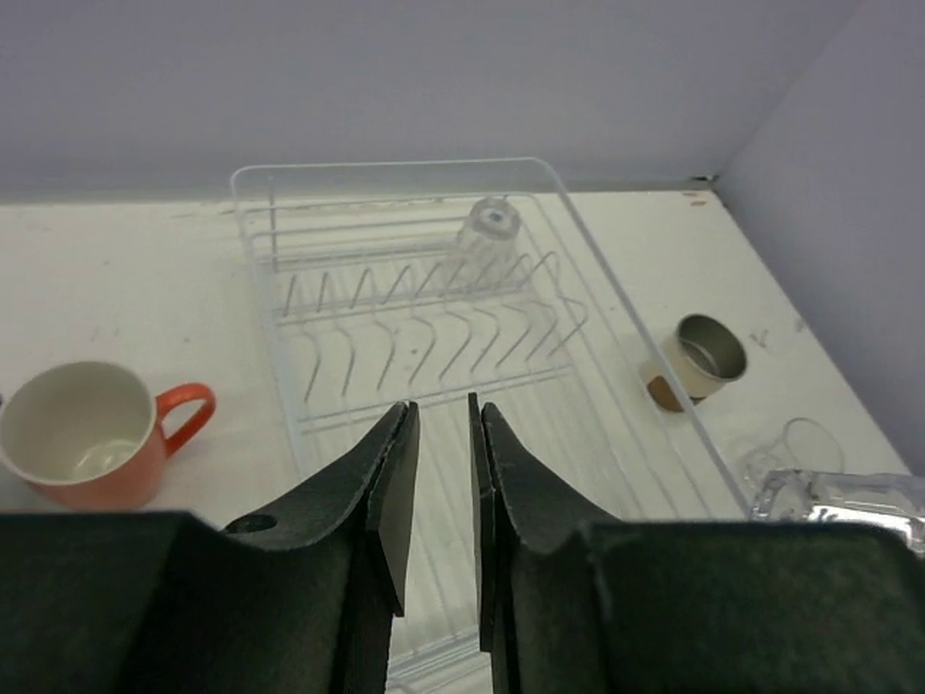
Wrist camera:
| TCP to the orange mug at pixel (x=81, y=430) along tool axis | 0.131 m |
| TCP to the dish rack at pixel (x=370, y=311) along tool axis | 0.318 m |
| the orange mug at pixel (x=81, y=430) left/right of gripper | left |
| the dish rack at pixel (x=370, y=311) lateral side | left |
